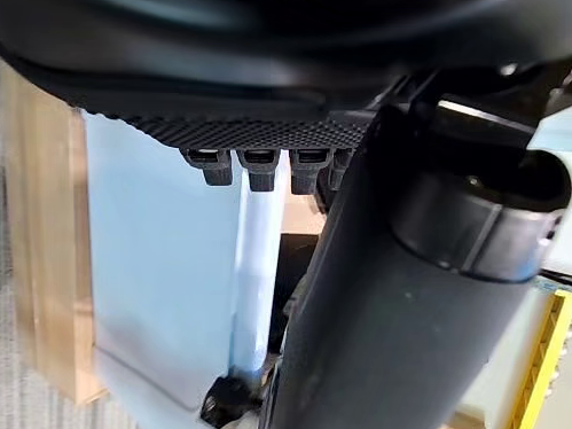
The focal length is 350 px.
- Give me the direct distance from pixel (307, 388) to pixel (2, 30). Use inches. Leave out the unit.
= 3
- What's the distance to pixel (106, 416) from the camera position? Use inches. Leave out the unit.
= 29
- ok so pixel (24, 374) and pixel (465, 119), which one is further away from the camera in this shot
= pixel (24, 374)
